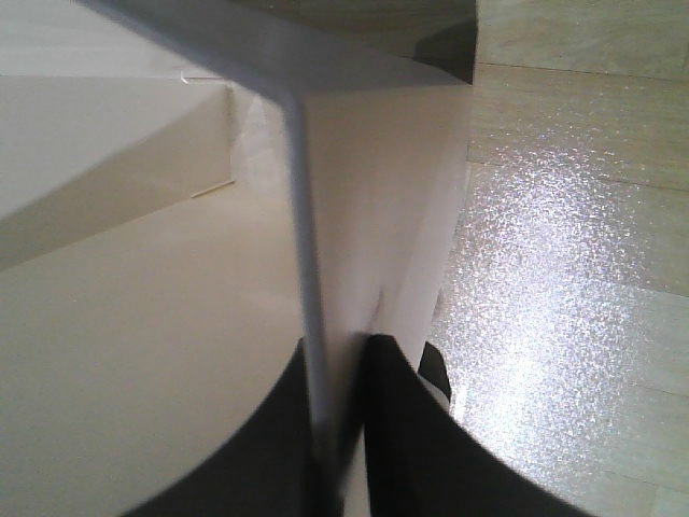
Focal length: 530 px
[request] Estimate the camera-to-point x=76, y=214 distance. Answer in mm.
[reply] I'd estimate 409 mm.
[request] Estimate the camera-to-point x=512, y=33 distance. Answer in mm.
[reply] I'd estimate 668 mm.
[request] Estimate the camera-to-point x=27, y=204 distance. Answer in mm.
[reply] I'd estimate 370 mm.
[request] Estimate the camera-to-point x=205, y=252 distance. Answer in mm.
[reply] I'd estimate 421 mm.
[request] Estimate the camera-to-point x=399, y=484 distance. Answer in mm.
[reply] I'd estimate 64 mm.
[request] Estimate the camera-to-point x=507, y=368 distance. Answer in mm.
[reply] I'd estimate 713 mm.
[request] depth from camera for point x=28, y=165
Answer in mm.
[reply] 358 mm or so.
